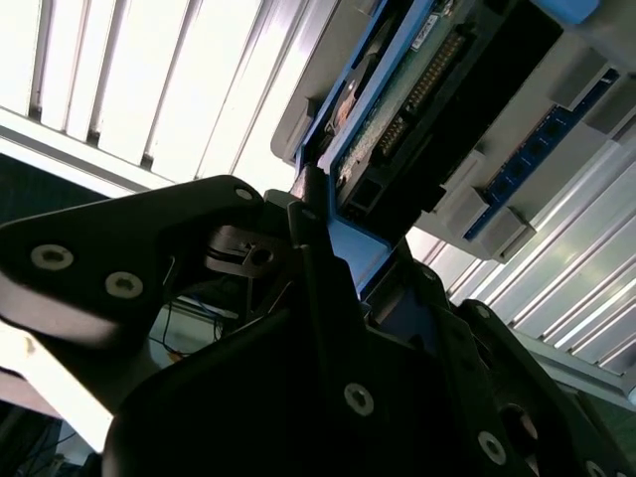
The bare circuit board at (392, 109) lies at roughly 13 cm from the camera.
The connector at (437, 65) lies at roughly 11 cm from the camera.
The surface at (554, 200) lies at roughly 30 cm from the camera.
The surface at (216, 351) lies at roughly 7 cm from the camera.
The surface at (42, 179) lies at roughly 118 cm from the camera.
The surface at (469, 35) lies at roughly 11 cm from the camera.
